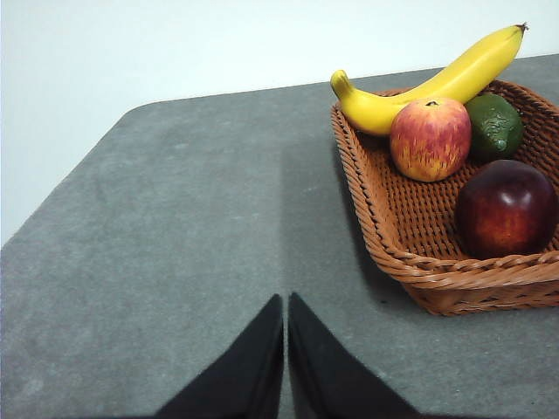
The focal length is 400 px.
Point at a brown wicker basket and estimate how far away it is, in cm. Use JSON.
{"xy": [410, 262], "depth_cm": 20.7}
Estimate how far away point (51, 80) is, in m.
0.684
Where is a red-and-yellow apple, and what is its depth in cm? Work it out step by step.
Location: (430, 138)
Edge pixels: (430, 99), (430, 182)
Apparent span = 182 - 99 = 83 px
Actual span ≈ 7.3 cm
Depth = focal length · actual span / apparent span = 400 · 7.3 / 83 = 35.2 cm
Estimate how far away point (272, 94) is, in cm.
67.6
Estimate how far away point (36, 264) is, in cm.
34.9
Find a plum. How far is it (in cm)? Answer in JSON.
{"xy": [507, 209], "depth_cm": 24.6}
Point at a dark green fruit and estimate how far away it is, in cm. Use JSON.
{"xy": [494, 125], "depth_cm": 35.1}
